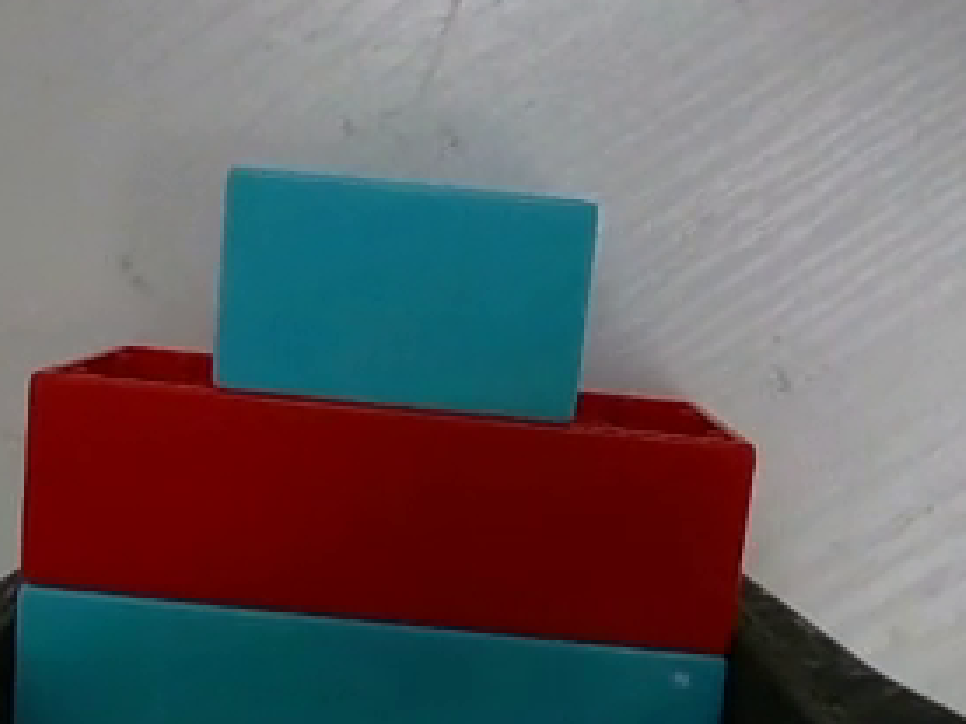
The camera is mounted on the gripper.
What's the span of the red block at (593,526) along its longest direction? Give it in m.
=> 0.06 m end to end.
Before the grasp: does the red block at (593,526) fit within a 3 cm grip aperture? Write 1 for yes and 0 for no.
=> 1
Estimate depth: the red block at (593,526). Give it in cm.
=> The depth is 12 cm.
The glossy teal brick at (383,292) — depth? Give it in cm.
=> 12 cm.
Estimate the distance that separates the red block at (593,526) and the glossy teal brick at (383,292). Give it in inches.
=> About 1 in apart.
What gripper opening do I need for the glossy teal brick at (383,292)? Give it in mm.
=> My estimate is 19 mm.
